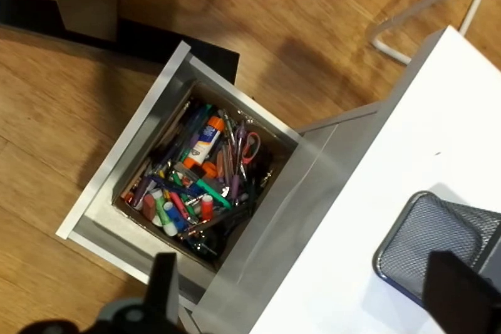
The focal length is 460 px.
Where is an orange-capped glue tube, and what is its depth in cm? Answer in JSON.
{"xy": [210, 134], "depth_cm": 75.0}
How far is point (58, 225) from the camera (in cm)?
110.6
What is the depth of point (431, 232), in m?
0.436
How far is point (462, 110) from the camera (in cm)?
45.8
